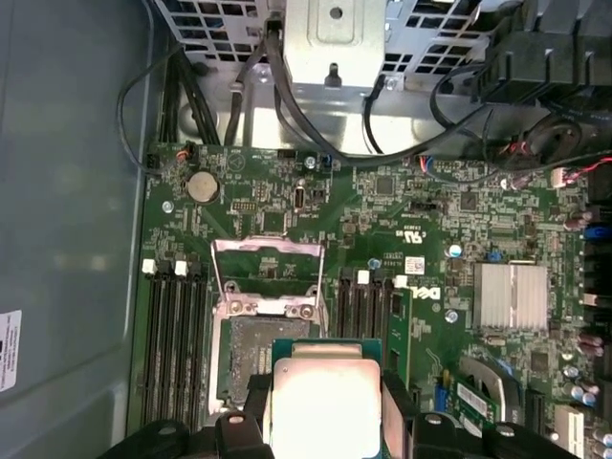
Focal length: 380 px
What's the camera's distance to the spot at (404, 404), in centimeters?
roughly 12.1 cm
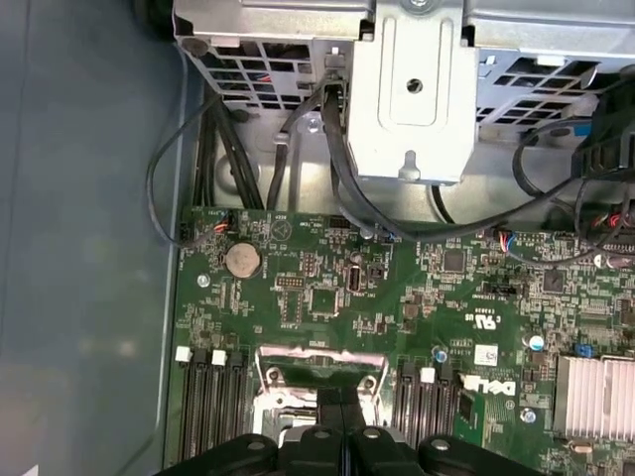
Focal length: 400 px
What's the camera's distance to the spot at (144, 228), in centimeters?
roughly 19.7 cm
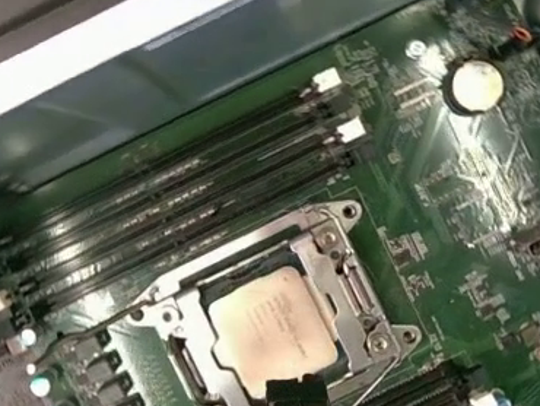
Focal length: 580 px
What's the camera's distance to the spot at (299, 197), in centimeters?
roughly 23.0 cm
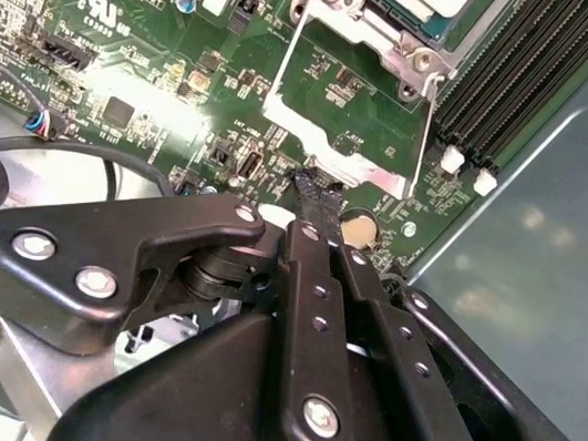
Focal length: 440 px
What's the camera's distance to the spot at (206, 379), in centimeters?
roughly 6.6 cm
